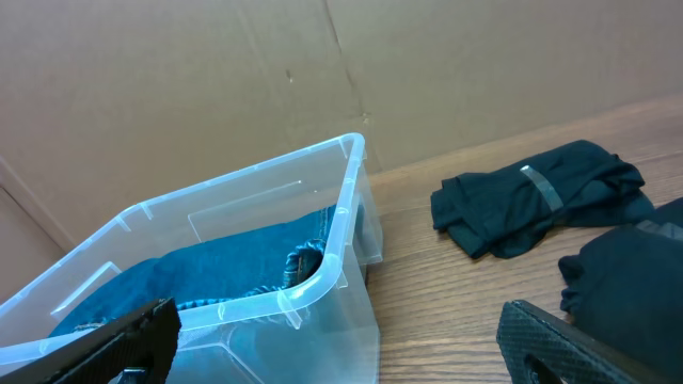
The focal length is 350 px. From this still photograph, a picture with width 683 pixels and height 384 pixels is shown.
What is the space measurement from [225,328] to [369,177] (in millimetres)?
457

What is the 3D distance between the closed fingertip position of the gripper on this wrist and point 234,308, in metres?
0.135

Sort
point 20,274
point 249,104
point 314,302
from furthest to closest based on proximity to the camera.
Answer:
point 20,274
point 249,104
point 314,302

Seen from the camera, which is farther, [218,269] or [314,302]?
[218,269]

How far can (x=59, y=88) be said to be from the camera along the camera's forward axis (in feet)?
2.237

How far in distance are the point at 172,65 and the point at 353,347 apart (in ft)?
1.945

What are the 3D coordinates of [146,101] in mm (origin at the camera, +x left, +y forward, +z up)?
(370, 664, 171)

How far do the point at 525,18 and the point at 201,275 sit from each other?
570 mm

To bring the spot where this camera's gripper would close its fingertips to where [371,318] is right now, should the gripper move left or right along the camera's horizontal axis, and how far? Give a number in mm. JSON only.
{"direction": "right", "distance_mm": 30}

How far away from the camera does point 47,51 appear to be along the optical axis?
0.649 metres

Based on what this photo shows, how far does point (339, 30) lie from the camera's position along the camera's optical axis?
1.802 ft

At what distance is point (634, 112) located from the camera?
492 mm

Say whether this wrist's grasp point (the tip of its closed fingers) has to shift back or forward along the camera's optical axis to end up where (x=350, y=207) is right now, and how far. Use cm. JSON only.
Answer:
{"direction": "forward", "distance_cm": 17.7}

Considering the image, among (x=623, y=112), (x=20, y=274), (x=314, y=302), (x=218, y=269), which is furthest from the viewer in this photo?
(x=20, y=274)

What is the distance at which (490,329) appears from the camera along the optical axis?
28.4 centimetres

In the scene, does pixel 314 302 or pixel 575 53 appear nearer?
pixel 314 302

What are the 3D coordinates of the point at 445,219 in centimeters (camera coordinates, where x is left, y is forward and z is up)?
(-12.3, 39.8, -3.3)

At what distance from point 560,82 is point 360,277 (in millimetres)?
470

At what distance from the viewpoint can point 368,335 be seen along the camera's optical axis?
11.13 inches

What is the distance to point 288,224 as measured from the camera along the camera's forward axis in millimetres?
466

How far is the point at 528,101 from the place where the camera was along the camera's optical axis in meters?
0.550

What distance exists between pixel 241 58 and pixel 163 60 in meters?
0.150

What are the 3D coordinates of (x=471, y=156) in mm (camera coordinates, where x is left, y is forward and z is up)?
(-216, 562, 56)

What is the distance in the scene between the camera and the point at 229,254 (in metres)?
0.443

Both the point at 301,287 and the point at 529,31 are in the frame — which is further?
the point at 529,31

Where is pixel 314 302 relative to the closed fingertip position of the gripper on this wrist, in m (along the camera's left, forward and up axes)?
(0.014, 0.101, -0.028)

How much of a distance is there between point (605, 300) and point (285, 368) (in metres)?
0.221
